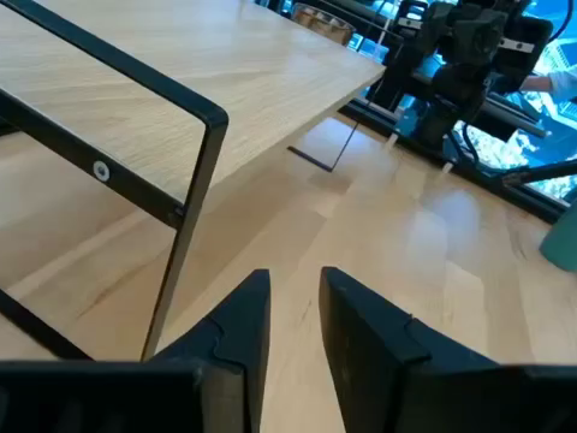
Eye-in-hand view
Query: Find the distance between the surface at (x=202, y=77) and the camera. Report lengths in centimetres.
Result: 22.4
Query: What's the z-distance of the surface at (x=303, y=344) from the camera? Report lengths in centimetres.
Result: 29.4
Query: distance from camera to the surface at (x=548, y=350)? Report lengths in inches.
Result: 16.2
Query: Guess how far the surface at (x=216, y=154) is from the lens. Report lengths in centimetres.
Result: 11.9
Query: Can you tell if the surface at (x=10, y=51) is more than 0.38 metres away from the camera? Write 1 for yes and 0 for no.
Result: 0
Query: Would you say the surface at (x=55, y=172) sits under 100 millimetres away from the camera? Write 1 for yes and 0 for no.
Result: 0
